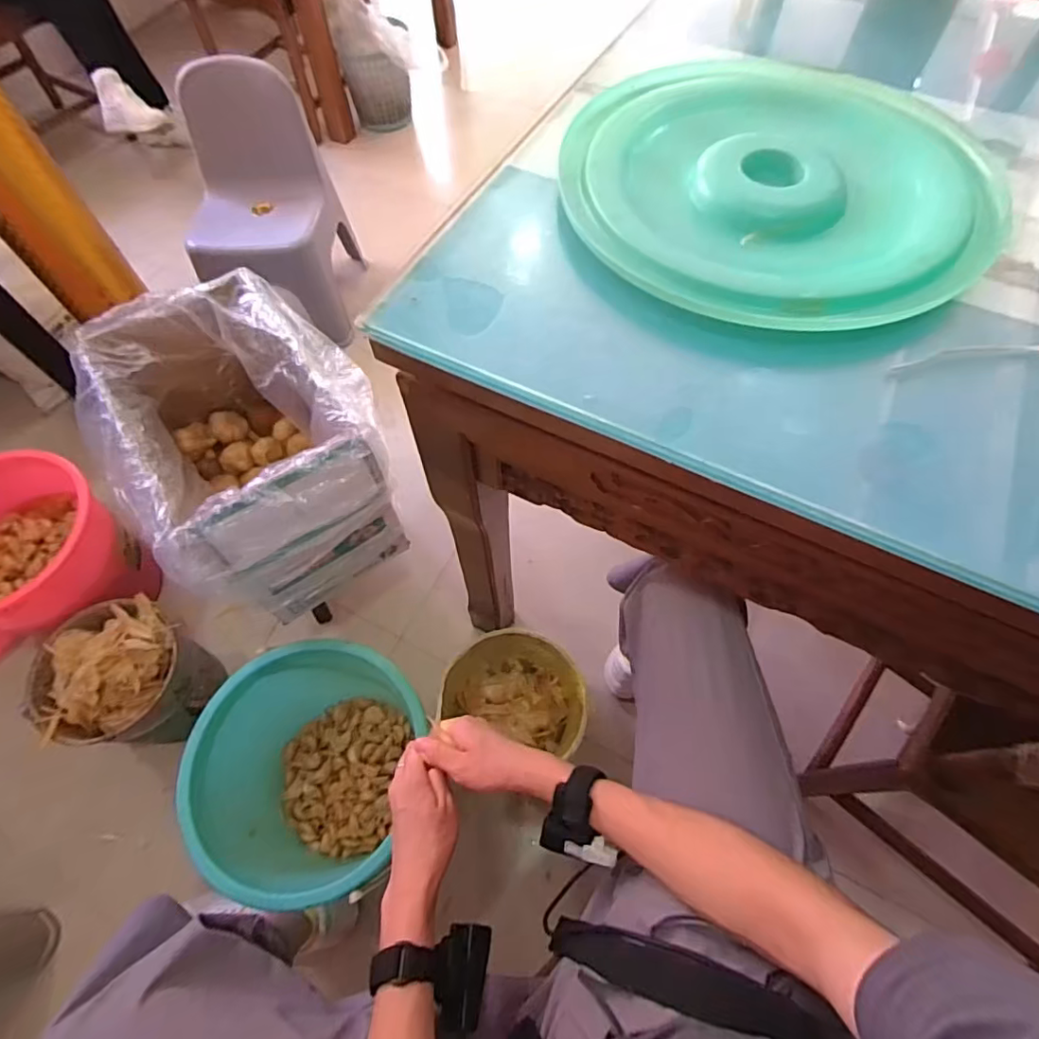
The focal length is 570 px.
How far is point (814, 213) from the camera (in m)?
0.482
